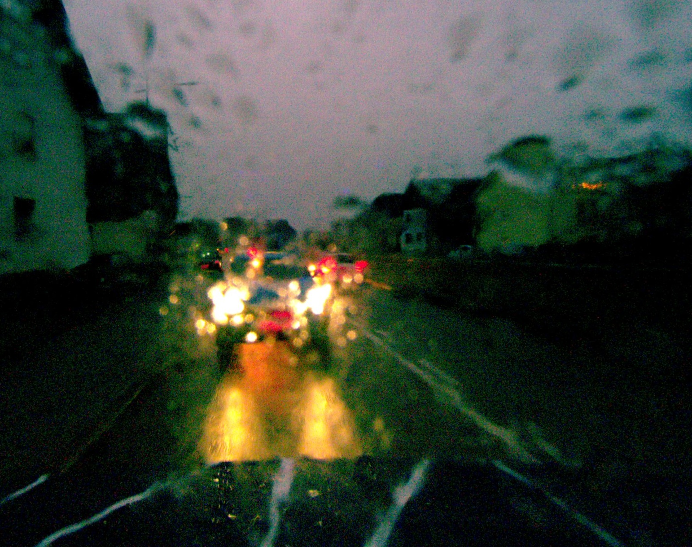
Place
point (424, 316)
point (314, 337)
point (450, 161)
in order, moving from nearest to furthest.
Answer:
point (314, 337)
point (424, 316)
point (450, 161)

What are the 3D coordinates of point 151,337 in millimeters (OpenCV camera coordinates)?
(-3821, 1272, 7646)

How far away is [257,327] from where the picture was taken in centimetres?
585

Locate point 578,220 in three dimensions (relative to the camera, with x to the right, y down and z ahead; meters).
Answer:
(17.70, -4.12, 34.38)

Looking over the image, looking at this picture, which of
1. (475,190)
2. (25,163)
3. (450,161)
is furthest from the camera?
(450,161)

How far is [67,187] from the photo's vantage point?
46.9 ft

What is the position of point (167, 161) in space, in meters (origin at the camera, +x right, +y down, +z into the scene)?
(-14.25, -8.92, 30.58)

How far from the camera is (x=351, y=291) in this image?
642 inches

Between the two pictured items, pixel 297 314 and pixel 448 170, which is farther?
pixel 448 170

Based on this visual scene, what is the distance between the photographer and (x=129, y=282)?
1252cm

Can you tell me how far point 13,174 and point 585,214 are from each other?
37.2 m

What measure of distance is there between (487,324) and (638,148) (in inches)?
1209

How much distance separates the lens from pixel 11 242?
11088 mm

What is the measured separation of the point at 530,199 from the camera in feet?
121

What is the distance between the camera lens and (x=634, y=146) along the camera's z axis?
1278 inches

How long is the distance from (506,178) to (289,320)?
37.9 metres

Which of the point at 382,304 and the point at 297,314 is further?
the point at 382,304

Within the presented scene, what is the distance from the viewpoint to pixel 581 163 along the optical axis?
116 ft

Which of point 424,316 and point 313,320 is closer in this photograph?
point 313,320

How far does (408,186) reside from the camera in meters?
57.2

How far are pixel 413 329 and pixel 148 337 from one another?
5358 mm

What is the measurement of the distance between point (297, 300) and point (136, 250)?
70.2ft

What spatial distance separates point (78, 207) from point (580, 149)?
3638 cm
